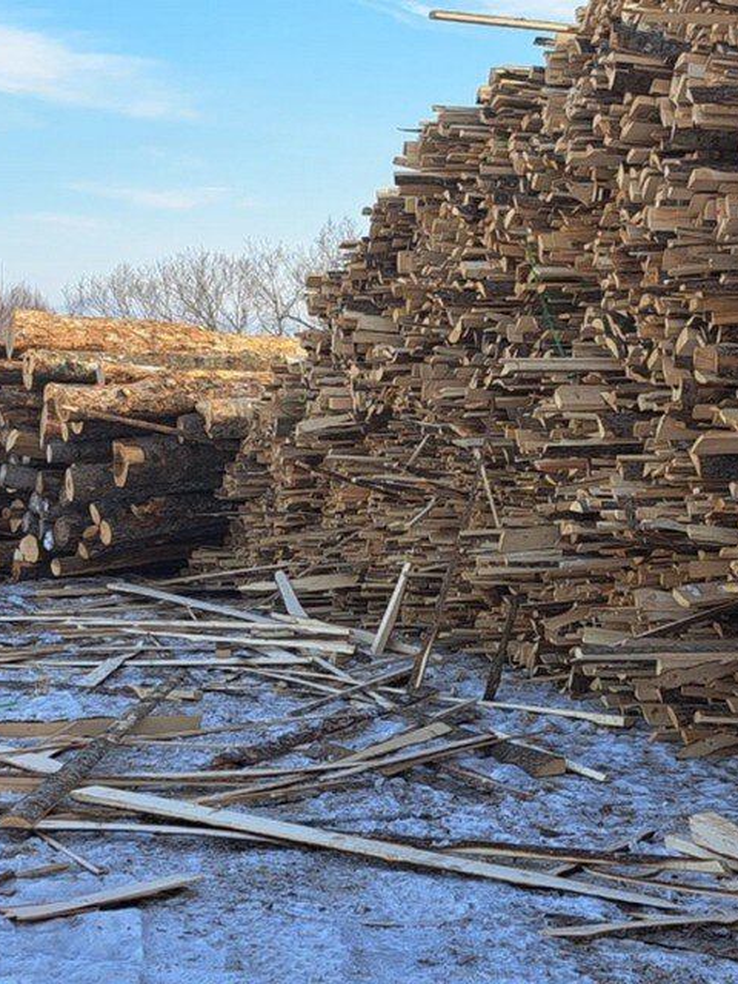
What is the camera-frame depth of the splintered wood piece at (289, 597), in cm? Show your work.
Edge pixels: (276, 570), (299, 619)
Real size across the view: about 32.7 cm
Size in the image = sqrt((299 - 276)^2 + (619 - 570)^2) = 54 px
Focal length: about 1340 px
Depth = focal length * real size / size in the image = 1340 * 32.7 / 54 = 811.4 cm
